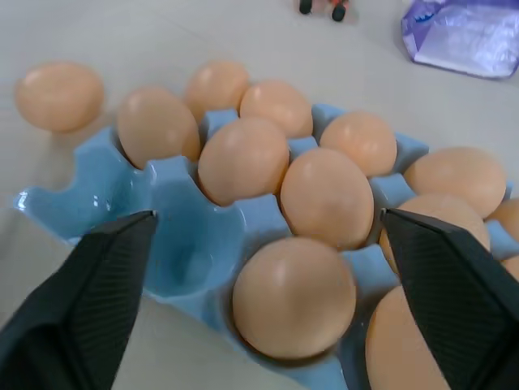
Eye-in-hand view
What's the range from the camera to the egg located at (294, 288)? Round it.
11 centimeters
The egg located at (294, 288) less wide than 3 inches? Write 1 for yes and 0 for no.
1
